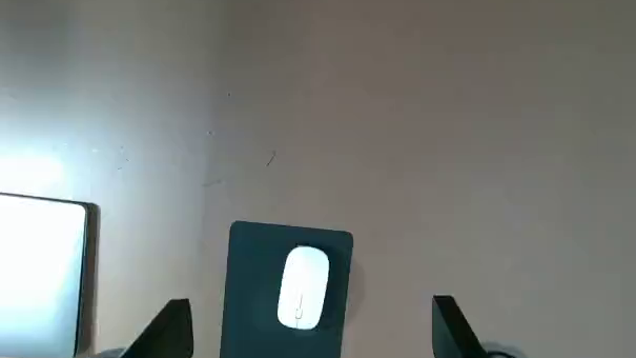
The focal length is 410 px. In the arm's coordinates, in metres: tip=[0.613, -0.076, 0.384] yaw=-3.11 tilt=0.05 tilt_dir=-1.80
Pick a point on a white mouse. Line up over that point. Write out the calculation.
White mouse: at (307, 264)
Going straight down, the gripper lands at: (328, 178)
Offset right in the image ~ -0.027 m
Offset up in the image ~ -0.107 m
Image right, in the arm's axes = (cos(yaw), sin(yaw)) = (cos(-3.11), sin(-3.11)) = (-1.000, -0.032)
Image up, in the arm's axes = (-sin(yaw), cos(yaw)) = (0.032, -1.000)
Move = offset right * image right + offset up * image up = -0.027 * (-1.000, -0.032) + (-0.107) * (0.032, -1.000) = (0.024, 0.108) m
Target = tip + move = (0.613, -0.076) + (0.024, 0.108) = (0.637, 0.032) m
Length of the move = sqrt(0.024**2 + 0.108**2) = 0.111 m
Lined up to begin with (within 0.02 m)? 0.111 >= 0.02, so no
